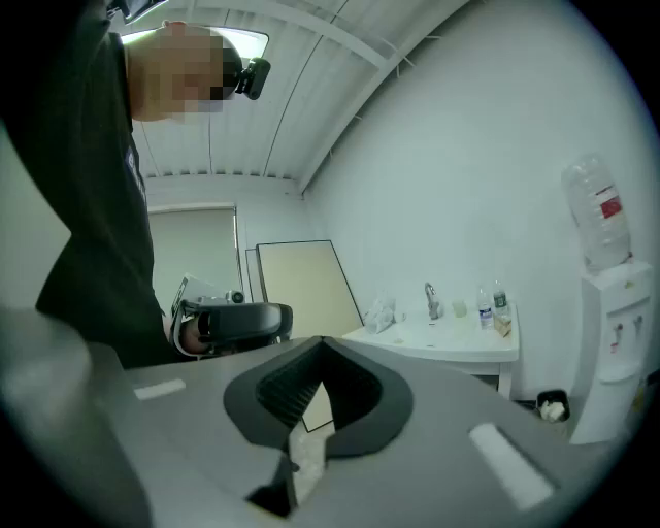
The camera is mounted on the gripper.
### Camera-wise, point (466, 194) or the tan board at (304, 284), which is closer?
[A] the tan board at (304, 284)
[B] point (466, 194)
[B]

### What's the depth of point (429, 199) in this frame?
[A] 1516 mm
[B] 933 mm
[B]

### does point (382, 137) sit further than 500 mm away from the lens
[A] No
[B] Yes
[B]

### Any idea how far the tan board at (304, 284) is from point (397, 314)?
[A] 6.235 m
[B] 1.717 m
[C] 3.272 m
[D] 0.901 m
[D]

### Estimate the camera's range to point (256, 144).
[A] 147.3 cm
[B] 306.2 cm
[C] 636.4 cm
[A]

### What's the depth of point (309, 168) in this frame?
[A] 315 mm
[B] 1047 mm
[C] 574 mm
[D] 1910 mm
[D]

